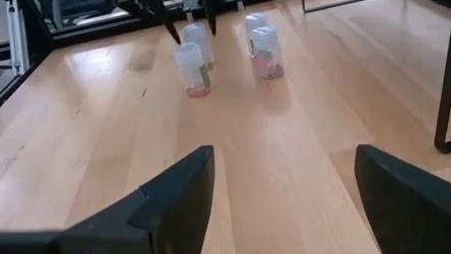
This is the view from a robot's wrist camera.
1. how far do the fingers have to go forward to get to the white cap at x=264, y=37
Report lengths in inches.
12.0
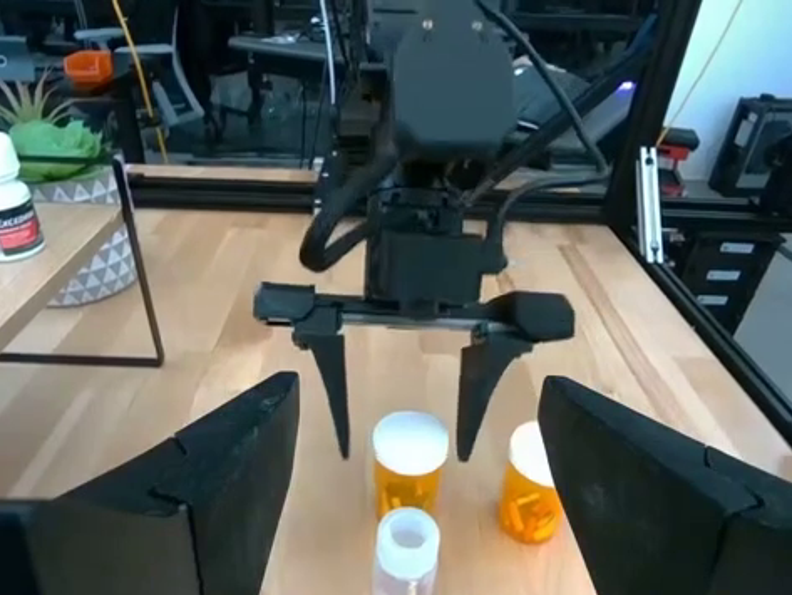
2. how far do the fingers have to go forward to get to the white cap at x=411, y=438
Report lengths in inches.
7.2
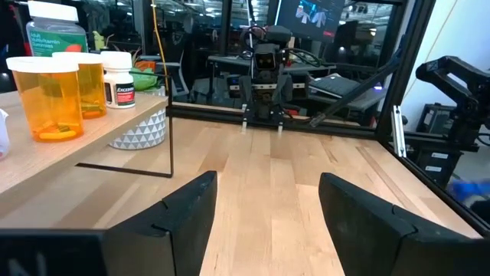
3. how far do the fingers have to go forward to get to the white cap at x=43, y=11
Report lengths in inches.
9.6
